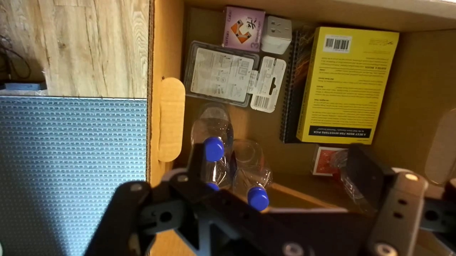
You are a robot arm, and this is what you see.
the purple cube box camera range: 409 mm.
the white adapter width, estimated: 49 mm.
straight-line distance the purple cube box at (243, 28) to the white adapter at (276, 33): 56 mm.
range to the white adapter: 423 mm.
d(the red card deck at (325, 160), the yellow book at (346, 85)): 163 mm.
